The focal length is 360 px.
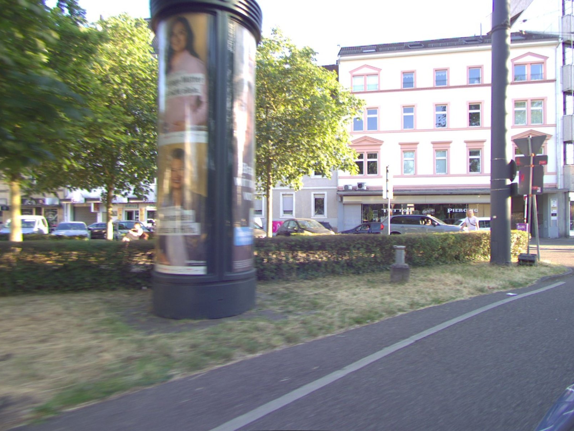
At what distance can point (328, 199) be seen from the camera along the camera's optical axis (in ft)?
105

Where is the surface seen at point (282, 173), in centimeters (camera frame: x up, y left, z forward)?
(191, 20, 1667)

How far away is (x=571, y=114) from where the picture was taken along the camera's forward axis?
91.3ft

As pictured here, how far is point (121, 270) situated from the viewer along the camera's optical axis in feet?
21.3

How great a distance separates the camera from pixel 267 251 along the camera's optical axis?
24.1 feet

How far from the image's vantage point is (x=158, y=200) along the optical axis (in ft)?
16.5

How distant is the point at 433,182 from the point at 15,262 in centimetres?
2973

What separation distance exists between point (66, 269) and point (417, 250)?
7.92m

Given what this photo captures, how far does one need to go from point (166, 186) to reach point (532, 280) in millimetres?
7900

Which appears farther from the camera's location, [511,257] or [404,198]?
[404,198]

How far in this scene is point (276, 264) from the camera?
7.62m

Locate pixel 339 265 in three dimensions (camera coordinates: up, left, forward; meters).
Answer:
(-1.07, -1.16, 7.87)

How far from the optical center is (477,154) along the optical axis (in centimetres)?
2969

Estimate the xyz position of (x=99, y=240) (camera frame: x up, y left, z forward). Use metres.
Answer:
(-0.43, 3.35, 6.42)

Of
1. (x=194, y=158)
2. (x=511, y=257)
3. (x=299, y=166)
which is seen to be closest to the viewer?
(x=194, y=158)

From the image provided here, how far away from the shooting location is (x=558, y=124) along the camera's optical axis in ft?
92.9

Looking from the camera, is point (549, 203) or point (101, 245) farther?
point (549, 203)

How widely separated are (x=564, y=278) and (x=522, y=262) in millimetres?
1309

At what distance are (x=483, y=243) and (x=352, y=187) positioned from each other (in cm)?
2045

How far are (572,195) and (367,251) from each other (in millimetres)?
28673

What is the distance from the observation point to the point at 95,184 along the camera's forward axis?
613 inches

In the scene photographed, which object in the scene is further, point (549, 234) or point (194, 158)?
point (549, 234)

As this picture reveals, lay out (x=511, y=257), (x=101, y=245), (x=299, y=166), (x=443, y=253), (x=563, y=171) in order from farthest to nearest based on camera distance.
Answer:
1. (x=563, y=171)
2. (x=299, y=166)
3. (x=511, y=257)
4. (x=443, y=253)
5. (x=101, y=245)
